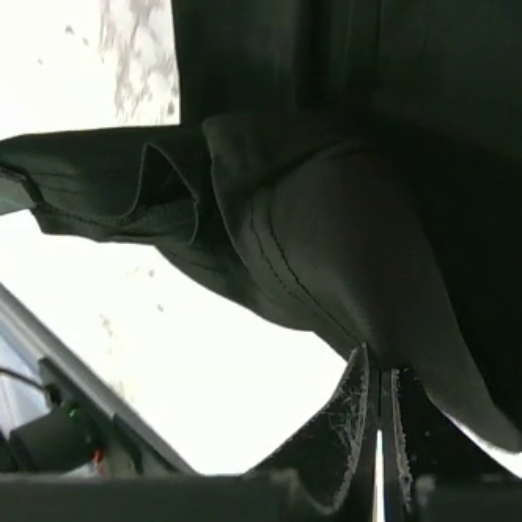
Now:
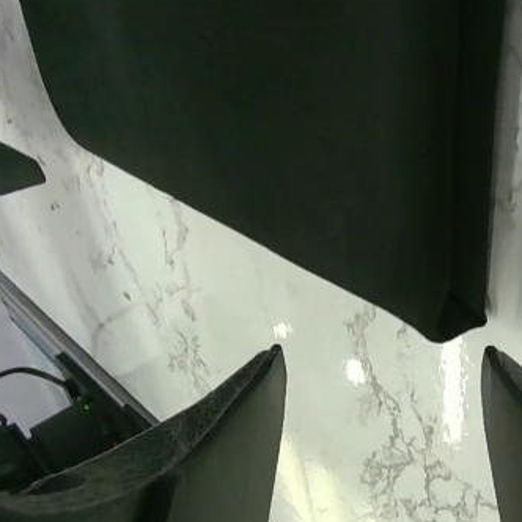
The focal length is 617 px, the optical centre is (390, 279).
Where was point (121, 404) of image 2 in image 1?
[110, 414]
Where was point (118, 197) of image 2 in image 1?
hidden
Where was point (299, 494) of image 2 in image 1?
hidden
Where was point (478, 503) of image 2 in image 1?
hidden
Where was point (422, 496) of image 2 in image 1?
hidden
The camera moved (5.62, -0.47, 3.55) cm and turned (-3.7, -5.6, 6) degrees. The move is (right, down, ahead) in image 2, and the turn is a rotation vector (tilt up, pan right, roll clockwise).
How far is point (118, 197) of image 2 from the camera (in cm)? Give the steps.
Match in image 1: hidden, so can't triangulate
Depth by eye ~ 32.7 cm
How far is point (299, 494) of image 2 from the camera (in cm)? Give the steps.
Match in image 1: hidden, so can't triangulate
Depth by eye ~ 33.9 cm
